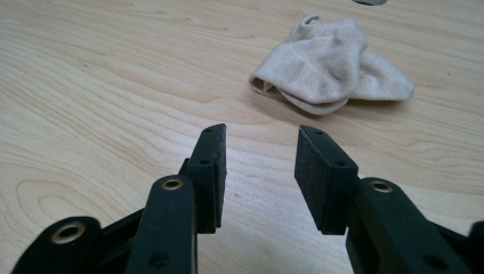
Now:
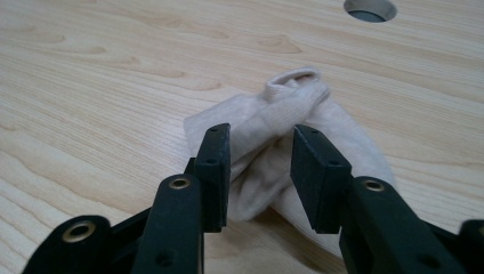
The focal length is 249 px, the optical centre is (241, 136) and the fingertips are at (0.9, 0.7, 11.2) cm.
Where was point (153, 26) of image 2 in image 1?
[200, 0]
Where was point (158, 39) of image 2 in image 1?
[205, 8]
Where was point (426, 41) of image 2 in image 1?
[408, 18]
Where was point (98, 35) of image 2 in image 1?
[159, 4]
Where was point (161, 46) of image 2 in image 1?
[208, 12]
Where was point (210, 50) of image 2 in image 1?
[245, 16]
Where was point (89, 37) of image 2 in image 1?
[152, 4]
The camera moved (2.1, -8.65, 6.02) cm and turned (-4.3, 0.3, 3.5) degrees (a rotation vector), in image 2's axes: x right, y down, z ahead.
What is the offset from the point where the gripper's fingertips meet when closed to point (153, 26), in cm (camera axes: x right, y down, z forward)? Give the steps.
Same point in image 1: (200, 0)
Lens distortion: small
Without the rotation = (200, 0) rotated by (4.3, -0.3, -3.5) degrees = (188, -22)
Parallax in y = -22 - 26 = -48 px
Pixels from centre = -22 - 136 = -158 px
Depth = (focal length * move down - pixels from centre * move ahead) / parallax = (249 * (-8.65) - (-158) * 6.02) / (-48) = (-2153.85 - (-951.16)) / (-48) = -1202.69 / (-48) = 25.1 cm
Right of the camera = (x - centre x) * depth / focal length = (153 - 241) * 25.1 / 249 = -8.9 cm
Down from the camera = (y - centre y) * depth / focal length = (26 - 136) * 25.1 / 249 = -11.1 cm
From the fingertips = (right, down, depth) - fingertips = (-8.9, -11.1, 25.1) - (0.9, 0.7, 11.2) = (-9.8, -11.8, 13.9) cm
Would the fingertips close on that exact spot? no
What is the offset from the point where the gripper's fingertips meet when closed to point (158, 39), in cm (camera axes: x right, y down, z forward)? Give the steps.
Same point in image 1: (205, 8)
Lens distortion: small
Without the rotation = (205, 8) rotated by (4.3, -0.3, -3.5) degrees = (193, -14)
Parallax in y = -14 - 39 = -53 px
Pixels from centre = -14 - 136 = -150 px
Depth = (focal length * move down - pixels from centre * move ahead) / parallax = (249 * (-8.65) - (-150) * 6.02) / (-53) = (-2153.85 - (-903)) / (-53) = -1250.85 / (-53) = 23.6 cm
Right of the camera: about -8.0 cm
Down from the camera: about -9.3 cm
From the fingertips = (right, down, depth) - fingertips = (-8.0, -9.3, 23.6) - (0.9, 0.7, 11.2) = (-8.9, -10.0, 12.4) cm
Would the fingertips close on that exact spot? no
